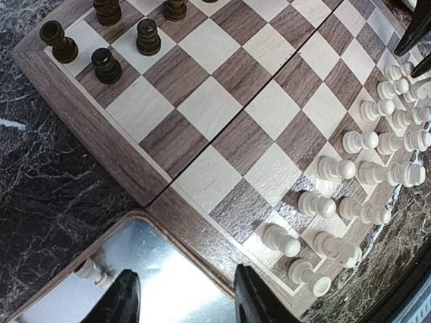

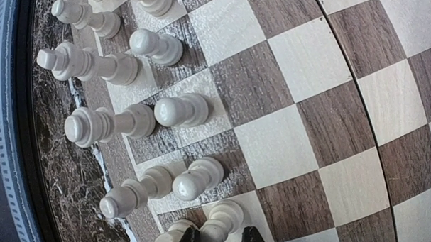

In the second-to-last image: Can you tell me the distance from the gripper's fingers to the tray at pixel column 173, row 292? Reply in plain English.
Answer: The gap from the gripper tips to the tray at pixel column 173, row 292 is around 94 mm.
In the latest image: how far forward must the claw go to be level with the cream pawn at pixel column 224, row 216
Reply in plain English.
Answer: The along-axis distance from the fingertips to the cream pawn at pixel column 224, row 216 works out to 10 mm.
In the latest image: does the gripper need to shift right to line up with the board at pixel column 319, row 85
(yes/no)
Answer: yes
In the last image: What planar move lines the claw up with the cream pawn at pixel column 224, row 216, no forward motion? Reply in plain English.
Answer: For a straight-on approach to the cream pawn at pixel column 224, row 216, shift the end effector 1 mm right and 3 mm up.
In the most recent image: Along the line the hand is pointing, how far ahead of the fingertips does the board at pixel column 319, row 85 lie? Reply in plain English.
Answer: The fingertips would draw even with the board at pixel column 319, row 85 after a forward move of 31 mm.
